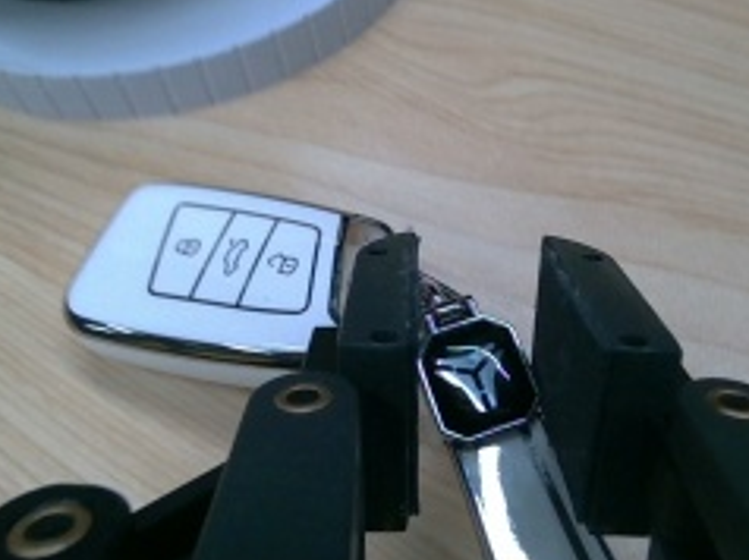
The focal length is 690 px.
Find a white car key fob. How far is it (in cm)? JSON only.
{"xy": [206, 291], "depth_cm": 13.4}
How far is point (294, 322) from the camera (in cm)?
13.1
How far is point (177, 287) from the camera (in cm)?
13.4
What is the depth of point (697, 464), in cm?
6.5
